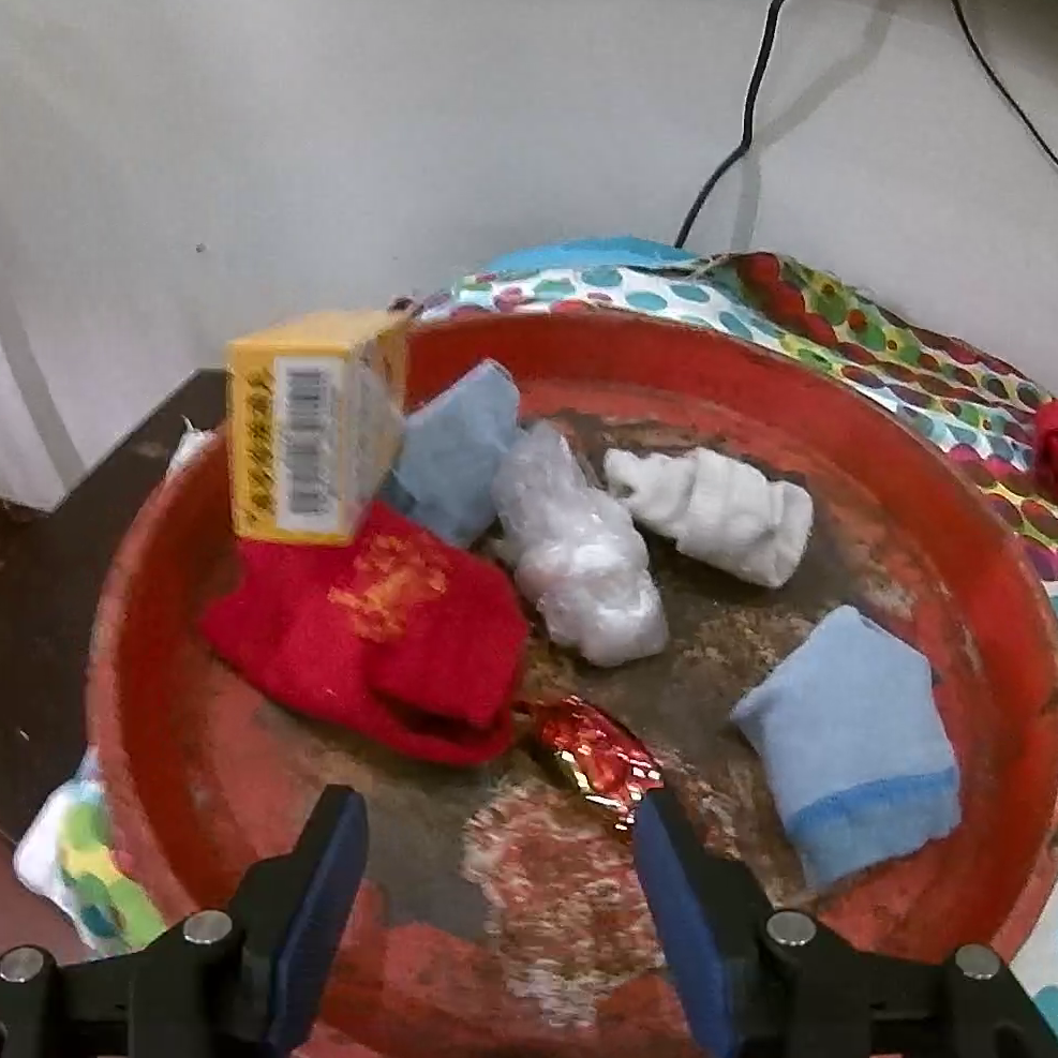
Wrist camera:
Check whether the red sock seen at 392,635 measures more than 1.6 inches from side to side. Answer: yes
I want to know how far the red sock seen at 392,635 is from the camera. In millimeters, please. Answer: roughly 162 millimeters
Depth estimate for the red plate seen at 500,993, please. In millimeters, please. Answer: roughly 146 millimeters
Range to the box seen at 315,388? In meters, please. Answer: roughly 0.139 meters
